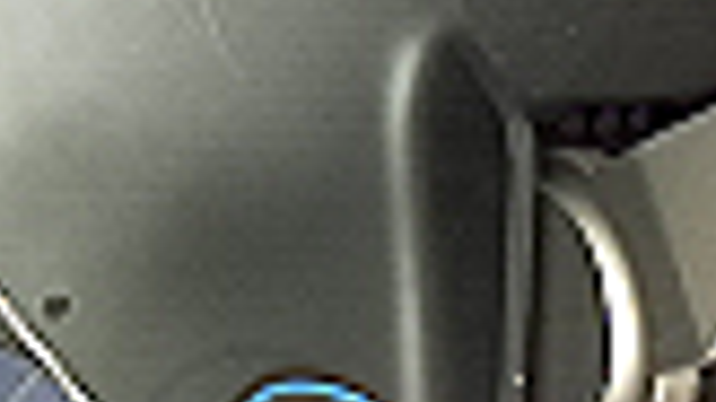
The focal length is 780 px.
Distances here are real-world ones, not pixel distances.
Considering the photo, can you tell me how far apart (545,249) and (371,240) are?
7.1cm

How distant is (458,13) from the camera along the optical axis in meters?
0.337

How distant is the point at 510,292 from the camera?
12.26 inches

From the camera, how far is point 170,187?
302 millimetres

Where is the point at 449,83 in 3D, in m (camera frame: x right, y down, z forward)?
(0.037, -0.049, 0.324)

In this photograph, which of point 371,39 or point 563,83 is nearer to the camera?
point 371,39

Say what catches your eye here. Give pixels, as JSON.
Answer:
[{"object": "blue cable", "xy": [327, 388]}]

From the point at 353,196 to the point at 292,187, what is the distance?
1.05 inches

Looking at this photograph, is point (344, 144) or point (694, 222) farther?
point (344, 144)

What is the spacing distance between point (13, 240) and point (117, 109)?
6.2cm

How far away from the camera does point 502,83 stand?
0.314m

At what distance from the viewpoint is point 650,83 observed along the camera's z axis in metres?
0.413

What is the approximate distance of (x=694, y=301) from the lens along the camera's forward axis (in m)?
0.261

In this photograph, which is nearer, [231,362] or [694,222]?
[694,222]

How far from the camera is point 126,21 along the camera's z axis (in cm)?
29.1

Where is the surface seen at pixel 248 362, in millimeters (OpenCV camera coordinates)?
(-45, 66, 319)

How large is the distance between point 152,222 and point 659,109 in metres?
0.268

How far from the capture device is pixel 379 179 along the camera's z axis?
331 mm
